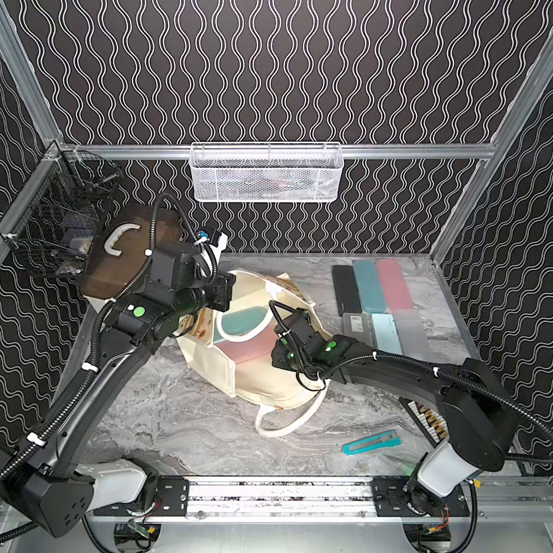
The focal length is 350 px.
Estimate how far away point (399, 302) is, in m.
1.096
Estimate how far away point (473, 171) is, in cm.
101.2
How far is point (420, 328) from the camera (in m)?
1.035
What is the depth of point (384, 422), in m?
0.863
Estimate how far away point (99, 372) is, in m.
0.438
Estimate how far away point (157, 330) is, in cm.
48.1
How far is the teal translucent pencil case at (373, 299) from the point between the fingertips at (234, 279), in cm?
56.1
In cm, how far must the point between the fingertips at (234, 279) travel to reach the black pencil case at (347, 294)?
53.0
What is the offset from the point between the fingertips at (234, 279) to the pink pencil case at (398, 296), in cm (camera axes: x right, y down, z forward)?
50.8, 4.1, 40.2
